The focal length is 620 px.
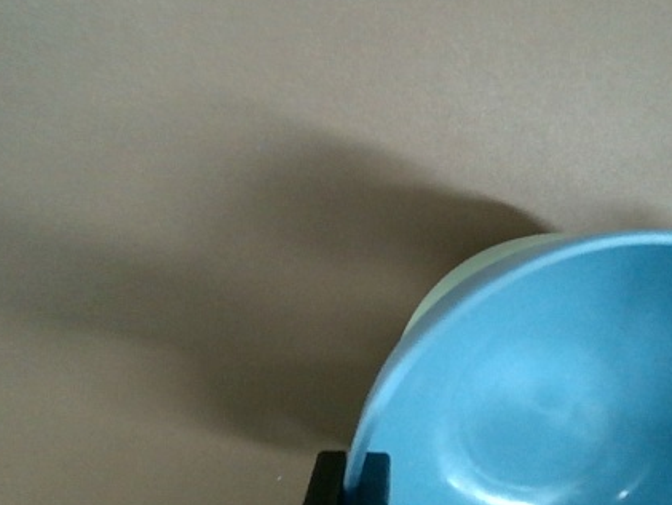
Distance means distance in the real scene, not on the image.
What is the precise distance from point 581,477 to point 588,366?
3.7cm

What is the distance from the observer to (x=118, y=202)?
0.795 ft

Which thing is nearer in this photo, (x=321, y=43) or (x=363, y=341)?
(x=321, y=43)

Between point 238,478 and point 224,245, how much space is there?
0.352 feet

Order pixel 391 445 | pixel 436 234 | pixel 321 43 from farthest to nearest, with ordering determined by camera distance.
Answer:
pixel 436 234
pixel 321 43
pixel 391 445

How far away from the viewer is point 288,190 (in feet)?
0.812

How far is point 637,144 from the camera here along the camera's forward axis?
0.844 ft

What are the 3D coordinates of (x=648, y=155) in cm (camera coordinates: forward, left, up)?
(25.9, -13.6, 4.2)

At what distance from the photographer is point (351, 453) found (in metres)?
0.131

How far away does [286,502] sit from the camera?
283 mm

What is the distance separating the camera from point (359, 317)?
0.866 feet

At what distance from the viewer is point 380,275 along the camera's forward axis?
0.260 m

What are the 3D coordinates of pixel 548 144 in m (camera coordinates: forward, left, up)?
(0.253, -0.089, 0.045)

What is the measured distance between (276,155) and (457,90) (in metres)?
0.076

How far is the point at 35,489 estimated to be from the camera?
0.268m

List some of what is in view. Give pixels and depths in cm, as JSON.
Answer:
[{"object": "blue bowl", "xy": [642, 430], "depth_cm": 17.7}]

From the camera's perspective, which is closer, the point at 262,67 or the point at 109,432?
the point at 262,67

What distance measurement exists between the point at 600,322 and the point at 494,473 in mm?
59
